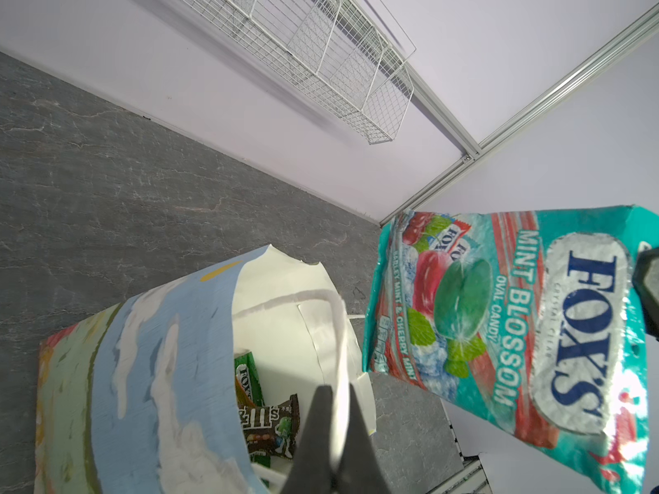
Q: Could you check which is nearer to the camera, the spot at pixel (x=92, y=222) or the spot at pixel (x=640, y=399)?
A: The nearer to the camera, of the spot at pixel (x=92, y=222) and the spot at pixel (x=640, y=399), is the spot at pixel (x=640, y=399).
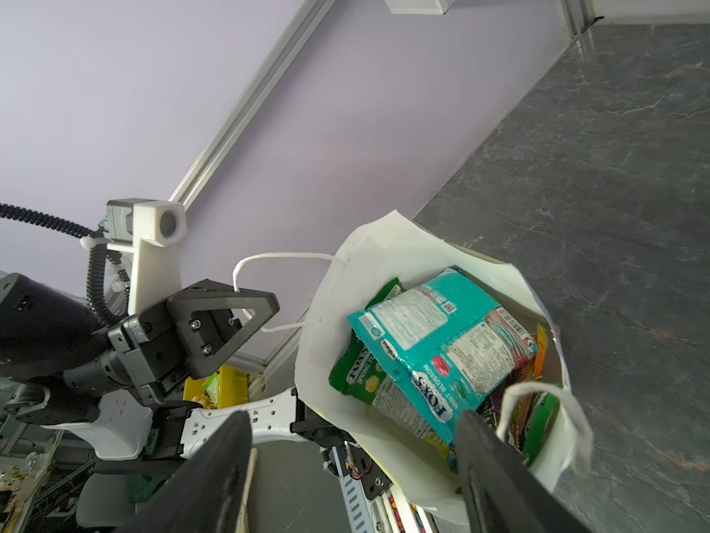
Q: Could you check which is nearer to the camera, the spot at pixel (x=578, y=249) or the spot at pixel (x=562, y=38)?
A: The nearer to the camera, of the spot at pixel (x=578, y=249) and the spot at pixel (x=562, y=38), is the spot at pixel (x=578, y=249).
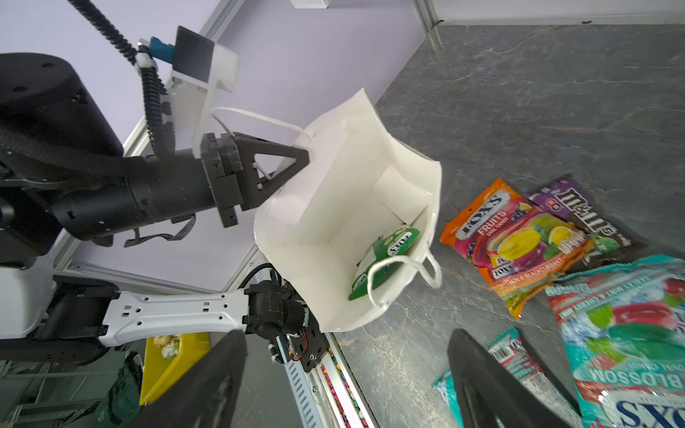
Q: Could you check which is nearer to the camera, the spot at pixel (x=181, y=163) or the spot at pixel (x=456, y=182)?
A: The nearer to the camera, of the spot at pixel (x=181, y=163) and the spot at pixel (x=456, y=182), is the spot at pixel (x=181, y=163).
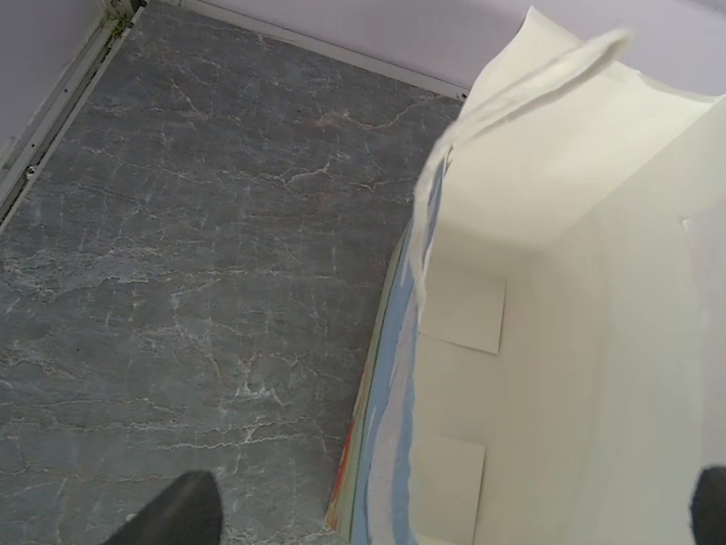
Q: Could you check which is nearer to the camera, the spot at pixel (x=192, y=415) or the spot at pixel (x=305, y=86)?
A: The nearer to the camera, of the spot at pixel (x=192, y=415) and the spot at pixel (x=305, y=86), is the spot at pixel (x=192, y=415).
